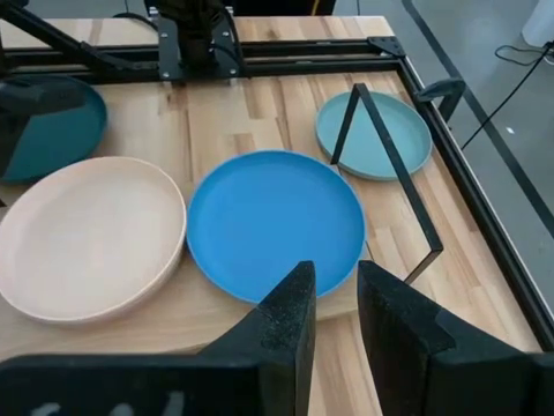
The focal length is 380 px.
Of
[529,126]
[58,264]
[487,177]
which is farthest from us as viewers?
[529,126]

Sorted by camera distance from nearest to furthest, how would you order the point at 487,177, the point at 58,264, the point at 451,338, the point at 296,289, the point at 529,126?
the point at 451,338 < the point at 296,289 < the point at 58,264 < the point at 487,177 < the point at 529,126

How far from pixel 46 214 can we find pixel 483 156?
1.856 meters

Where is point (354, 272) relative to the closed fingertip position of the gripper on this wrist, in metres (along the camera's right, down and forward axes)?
(0.070, 0.053, 0.311)

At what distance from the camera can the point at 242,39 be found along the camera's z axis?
0.713 m

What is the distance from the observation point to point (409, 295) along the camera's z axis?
7.9cm

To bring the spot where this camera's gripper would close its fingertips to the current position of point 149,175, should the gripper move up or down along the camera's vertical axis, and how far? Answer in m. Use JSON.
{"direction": "up", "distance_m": 0.056}

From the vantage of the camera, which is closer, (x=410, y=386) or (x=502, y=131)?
(x=410, y=386)

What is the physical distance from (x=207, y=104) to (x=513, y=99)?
206.2cm

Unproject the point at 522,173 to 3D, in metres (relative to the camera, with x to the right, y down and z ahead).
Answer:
(1.181, -0.164, 1.716)

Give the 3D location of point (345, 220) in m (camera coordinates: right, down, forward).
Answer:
(0.080, 0.014, 0.430)

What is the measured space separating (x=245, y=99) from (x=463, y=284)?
1.421ft

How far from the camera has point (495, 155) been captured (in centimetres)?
176.8

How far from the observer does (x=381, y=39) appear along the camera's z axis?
28.17 inches

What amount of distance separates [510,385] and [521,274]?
522 mm

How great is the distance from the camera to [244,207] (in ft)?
1.430

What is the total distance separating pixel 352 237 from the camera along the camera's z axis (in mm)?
413

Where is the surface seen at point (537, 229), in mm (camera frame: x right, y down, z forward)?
(1131, 93, 1543)

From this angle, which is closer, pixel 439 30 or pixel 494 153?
pixel 494 153

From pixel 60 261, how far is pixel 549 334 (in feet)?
1.843

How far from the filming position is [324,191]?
1.483ft

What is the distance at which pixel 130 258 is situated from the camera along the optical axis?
0.413 m

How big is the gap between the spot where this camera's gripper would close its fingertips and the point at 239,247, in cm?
30.6

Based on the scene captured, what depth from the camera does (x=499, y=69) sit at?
216.7cm

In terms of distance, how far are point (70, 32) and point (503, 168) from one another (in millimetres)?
1795

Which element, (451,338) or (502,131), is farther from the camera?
(502,131)

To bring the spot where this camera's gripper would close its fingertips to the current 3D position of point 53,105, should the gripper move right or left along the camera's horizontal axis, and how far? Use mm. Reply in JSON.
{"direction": "left", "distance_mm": 195}
